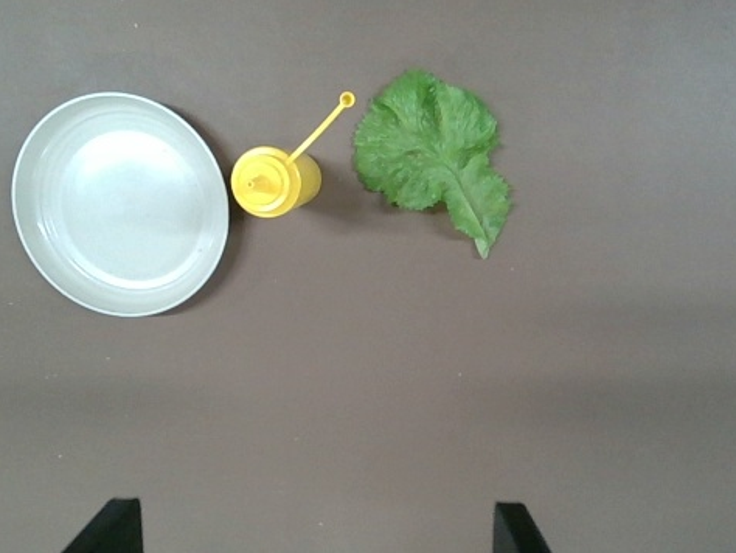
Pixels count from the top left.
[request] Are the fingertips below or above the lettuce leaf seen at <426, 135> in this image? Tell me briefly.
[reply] The fingertips appear below the lettuce leaf seen at <426, 135> in the image.
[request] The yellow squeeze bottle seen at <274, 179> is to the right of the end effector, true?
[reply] No
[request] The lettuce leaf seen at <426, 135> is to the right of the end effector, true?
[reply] Yes
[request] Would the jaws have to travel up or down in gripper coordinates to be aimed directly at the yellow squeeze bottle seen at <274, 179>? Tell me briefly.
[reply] The gripper should go up.
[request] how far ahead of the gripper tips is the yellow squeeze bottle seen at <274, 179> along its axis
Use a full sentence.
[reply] Along the gripper's pointing direction, the yellow squeeze bottle seen at <274, 179> lies ahead of the fingertips by 0.244 m.
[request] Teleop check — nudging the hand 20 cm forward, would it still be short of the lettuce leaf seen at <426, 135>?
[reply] Yes
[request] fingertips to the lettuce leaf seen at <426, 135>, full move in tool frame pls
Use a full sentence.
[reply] Shift 0.069 m to the right, 0.156 m up and 0.369 m forward.
